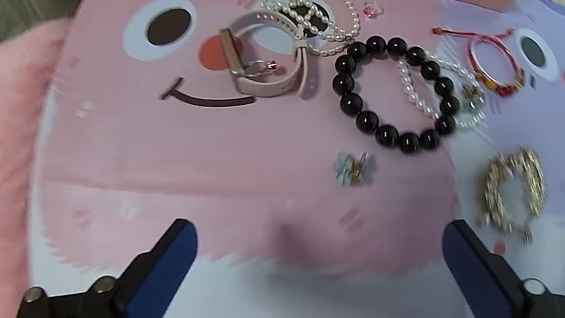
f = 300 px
Suppose you trimmed away the right half of the picture. Would most of the gold hair comb remain? No.
Which direction, right or left as seen by the camera, moves the pink watch horizontally farther from the gold hair comb? Left.
